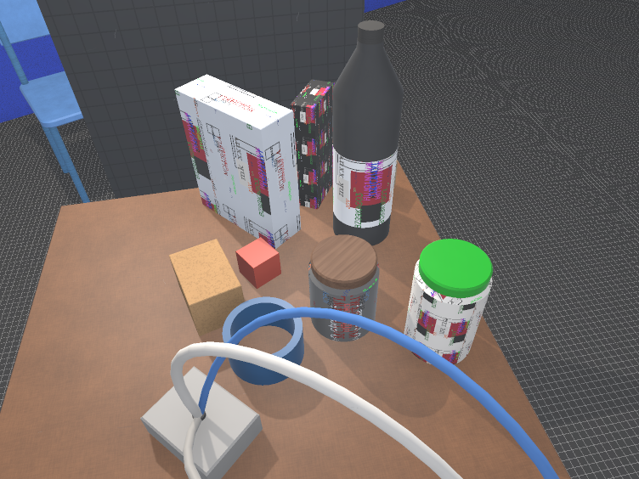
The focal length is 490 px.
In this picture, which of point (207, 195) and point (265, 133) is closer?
point (265, 133)

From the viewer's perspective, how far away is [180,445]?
48.7 cm

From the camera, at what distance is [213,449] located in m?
0.483

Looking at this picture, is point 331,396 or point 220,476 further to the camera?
point 220,476

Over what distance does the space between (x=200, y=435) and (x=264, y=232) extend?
0.315 m

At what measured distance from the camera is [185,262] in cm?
63.0

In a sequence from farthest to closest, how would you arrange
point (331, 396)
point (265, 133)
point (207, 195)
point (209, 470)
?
point (207, 195) → point (265, 133) → point (209, 470) → point (331, 396)

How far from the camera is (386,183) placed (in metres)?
0.662

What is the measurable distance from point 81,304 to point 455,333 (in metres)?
0.493

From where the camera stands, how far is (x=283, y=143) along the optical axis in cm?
63.6

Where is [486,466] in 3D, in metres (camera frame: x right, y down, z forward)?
(0.171, 0.233, 0.502)

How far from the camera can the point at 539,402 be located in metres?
1.467

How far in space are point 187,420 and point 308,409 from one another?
0.433 ft

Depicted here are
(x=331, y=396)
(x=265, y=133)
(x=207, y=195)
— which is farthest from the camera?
(x=207, y=195)

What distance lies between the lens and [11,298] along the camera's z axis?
1.806 metres

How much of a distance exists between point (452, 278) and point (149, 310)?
40.1 cm

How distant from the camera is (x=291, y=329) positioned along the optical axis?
2.012 feet

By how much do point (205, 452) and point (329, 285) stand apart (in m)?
0.211

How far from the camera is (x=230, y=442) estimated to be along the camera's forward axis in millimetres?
489

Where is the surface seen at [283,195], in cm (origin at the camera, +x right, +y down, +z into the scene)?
(-5.1, -6.2, 68.8)

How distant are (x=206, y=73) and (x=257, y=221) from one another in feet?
1.538

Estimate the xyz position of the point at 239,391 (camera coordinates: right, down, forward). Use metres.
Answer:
(-0.094, 0.177, 0.568)

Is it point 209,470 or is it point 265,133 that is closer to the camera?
point 209,470
